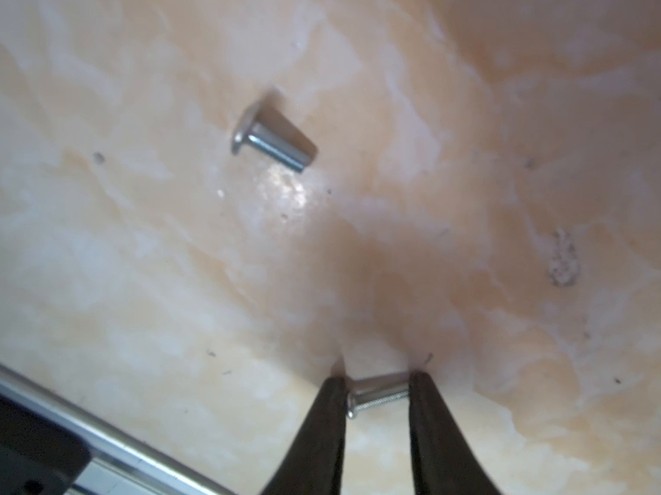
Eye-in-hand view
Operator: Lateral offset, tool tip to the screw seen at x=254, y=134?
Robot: left by 28 mm
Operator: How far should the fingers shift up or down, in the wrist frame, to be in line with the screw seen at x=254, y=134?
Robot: up by 77 mm
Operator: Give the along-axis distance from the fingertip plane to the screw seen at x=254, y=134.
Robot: 6 mm
